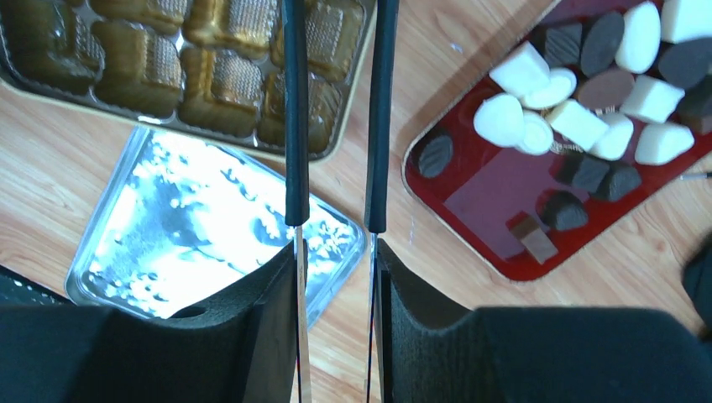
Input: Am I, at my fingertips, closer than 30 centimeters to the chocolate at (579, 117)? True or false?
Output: true
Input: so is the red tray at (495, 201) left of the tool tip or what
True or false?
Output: false
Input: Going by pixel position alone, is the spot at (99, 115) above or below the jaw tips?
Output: above
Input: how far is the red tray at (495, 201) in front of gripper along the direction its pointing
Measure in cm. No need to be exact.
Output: around 10 centimeters
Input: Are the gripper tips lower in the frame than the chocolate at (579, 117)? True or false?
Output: true
